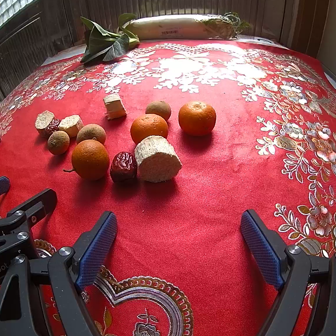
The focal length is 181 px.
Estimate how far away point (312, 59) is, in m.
0.293
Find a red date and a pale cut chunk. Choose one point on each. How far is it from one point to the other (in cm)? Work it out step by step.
Red date: pixel (123, 167), depth ~ 13.0 cm
Pale cut chunk: pixel (157, 160), depth ~ 12.2 cm
Difference across the image ~ 2.7 cm
Depth difference = 13.0 - 12.2 = 0.8 cm
Distance = sqrt(difference across the image**2 + depth difference**2) = sqrt(2.7**2 + 0.8**2) = 2.8 cm
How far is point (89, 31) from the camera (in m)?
0.288
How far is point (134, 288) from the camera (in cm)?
9.1
